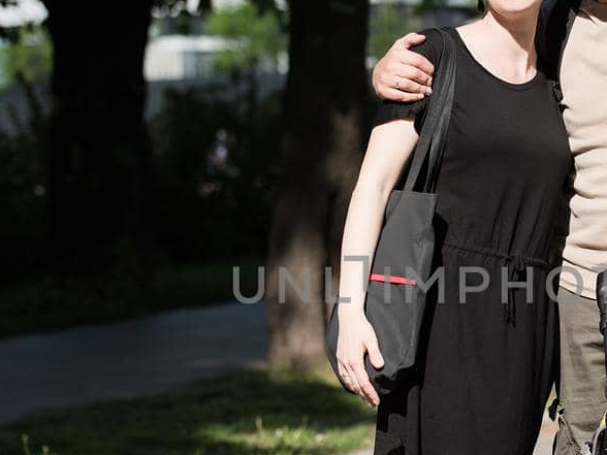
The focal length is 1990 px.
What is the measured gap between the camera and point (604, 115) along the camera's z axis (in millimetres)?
5049

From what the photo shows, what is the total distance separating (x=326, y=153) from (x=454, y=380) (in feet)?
27.0

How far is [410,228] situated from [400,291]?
16 centimetres

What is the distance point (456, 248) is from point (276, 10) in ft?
45.7

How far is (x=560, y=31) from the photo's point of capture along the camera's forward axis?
5.20 meters

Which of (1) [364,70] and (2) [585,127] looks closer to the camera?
(2) [585,127]

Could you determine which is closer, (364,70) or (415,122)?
(415,122)

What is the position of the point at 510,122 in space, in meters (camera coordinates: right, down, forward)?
(0.52, -0.27, 4.99)

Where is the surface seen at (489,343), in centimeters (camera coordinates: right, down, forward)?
(47, 29, 503)

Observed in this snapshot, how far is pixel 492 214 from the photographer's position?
5.02 m

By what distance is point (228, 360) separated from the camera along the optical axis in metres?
14.4

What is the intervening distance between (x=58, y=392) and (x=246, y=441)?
8.66 feet

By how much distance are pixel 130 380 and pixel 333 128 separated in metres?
2.18

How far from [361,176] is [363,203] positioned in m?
0.10

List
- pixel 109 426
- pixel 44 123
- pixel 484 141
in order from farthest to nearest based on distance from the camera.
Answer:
1. pixel 44 123
2. pixel 109 426
3. pixel 484 141

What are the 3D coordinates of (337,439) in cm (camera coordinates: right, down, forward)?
(18, 115, 1075)

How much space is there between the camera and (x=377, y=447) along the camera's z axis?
5.20 metres

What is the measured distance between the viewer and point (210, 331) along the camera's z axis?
1643 cm

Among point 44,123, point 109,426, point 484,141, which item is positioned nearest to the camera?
point 484,141

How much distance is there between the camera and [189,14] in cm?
1917

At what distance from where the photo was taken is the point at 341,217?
13.5 m

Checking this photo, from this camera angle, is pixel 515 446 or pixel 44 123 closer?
pixel 515 446

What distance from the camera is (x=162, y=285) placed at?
65.0 ft
